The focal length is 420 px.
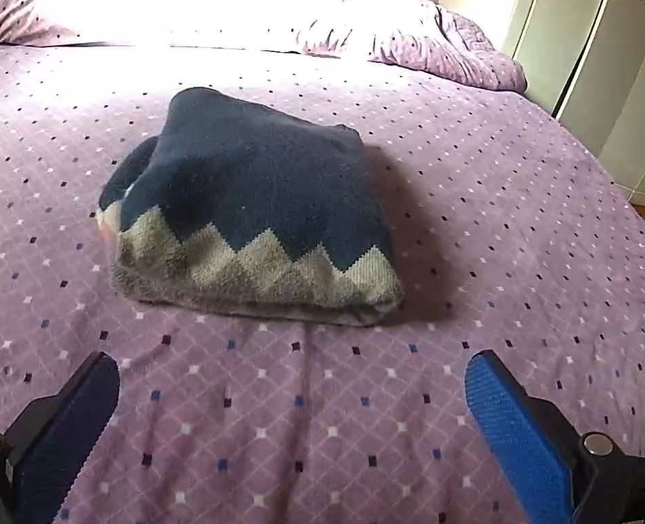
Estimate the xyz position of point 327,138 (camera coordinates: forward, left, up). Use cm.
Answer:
(45.1, -0.7, 13.5)

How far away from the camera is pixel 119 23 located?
27.88 inches

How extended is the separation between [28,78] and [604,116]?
2003 mm

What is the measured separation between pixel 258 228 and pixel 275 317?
0.253ft

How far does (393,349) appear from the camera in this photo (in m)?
0.355

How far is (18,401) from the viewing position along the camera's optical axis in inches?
9.34

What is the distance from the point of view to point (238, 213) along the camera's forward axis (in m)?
0.328

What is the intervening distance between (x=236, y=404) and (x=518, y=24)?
1.481m

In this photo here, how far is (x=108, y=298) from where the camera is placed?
32.8cm

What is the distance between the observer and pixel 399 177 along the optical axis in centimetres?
57.6

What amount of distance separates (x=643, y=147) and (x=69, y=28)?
7.658ft

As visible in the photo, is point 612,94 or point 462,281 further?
point 612,94

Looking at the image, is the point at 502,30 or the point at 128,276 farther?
the point at 502,30

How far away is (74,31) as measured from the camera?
27.15 inches

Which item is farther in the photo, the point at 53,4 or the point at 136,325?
the point at 53,4

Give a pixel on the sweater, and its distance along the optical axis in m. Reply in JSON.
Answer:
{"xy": [254, 208], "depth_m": 0.334}

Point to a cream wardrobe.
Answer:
[629, 3]

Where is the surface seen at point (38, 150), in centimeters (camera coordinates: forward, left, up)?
(44.6, 36.7, 14.2)

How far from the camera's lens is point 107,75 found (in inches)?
24.74
